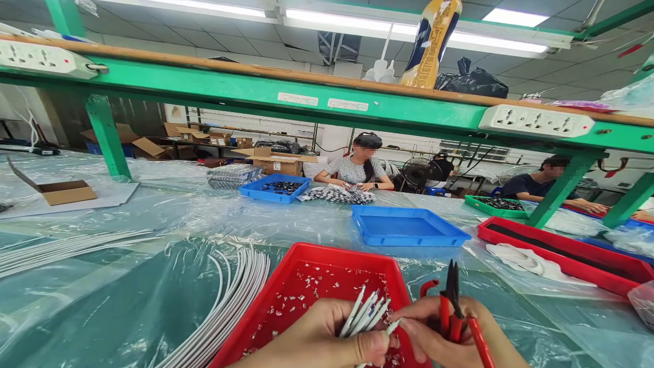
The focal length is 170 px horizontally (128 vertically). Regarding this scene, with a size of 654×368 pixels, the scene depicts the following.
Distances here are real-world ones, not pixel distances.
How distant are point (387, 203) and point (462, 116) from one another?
0.67m

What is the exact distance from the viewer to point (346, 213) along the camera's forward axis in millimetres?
706

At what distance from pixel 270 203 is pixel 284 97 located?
1.895 ft

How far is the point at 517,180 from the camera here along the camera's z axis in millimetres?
1329

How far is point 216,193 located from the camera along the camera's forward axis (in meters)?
0.79

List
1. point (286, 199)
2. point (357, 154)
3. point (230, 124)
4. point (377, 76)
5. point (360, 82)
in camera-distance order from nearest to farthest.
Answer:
1. point (360, 82)
2. point (377, 76)
3. point (286, 199)
4. point (357, 154)
5. point (230, 124)

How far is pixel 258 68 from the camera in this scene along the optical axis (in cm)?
28.6

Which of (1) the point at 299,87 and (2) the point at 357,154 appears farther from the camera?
(2) the point at 357,154

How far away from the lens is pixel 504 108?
25.5cm

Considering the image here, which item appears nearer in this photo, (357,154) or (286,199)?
(286,199)

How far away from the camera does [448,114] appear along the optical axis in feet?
0.96

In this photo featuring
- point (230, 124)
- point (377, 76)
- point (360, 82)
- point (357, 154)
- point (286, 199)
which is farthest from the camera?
point (230, 124)

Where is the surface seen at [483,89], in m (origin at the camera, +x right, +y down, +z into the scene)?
(0.326, -0.260, 0.313)

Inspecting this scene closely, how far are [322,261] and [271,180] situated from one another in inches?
30.86

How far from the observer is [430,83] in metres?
0.29

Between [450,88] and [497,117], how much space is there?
14.3cm

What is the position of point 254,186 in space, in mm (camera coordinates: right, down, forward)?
(-358, 17, 855)

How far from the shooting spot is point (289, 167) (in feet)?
3.85

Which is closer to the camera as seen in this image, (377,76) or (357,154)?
(377,76)

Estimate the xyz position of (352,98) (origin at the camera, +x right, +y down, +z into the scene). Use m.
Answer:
(0.047, -0.209, 0.298)

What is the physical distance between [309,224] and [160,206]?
54.8 centimetres

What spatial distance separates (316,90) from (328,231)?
510 mm

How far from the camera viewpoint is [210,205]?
590 mm
